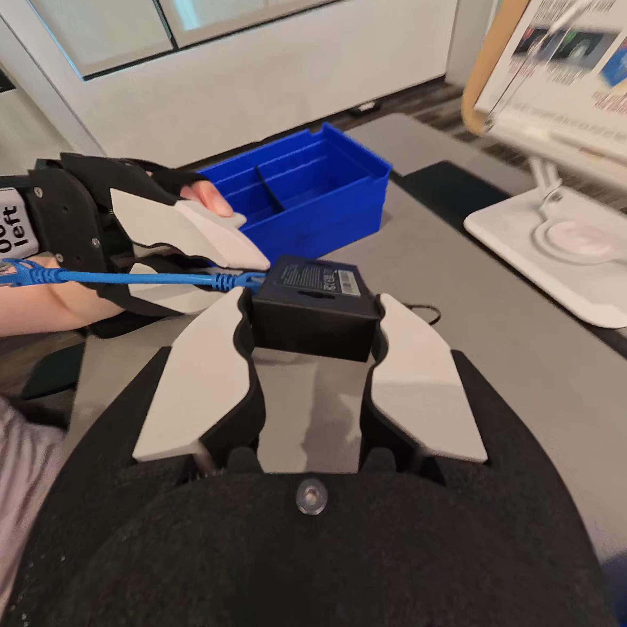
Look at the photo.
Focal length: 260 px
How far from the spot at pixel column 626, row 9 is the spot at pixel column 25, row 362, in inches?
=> 88.5 inches.
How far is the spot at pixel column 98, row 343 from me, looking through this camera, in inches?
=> 15.5 inches.
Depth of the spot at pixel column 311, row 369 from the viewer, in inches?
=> 12.1 inches.
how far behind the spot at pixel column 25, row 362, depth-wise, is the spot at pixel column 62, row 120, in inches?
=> 17.3 inches.
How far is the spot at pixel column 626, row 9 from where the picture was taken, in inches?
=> 7.7 inches.
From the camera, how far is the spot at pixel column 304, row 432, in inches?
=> 10.5 inches.
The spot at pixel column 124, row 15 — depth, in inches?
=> 69.8 inches.
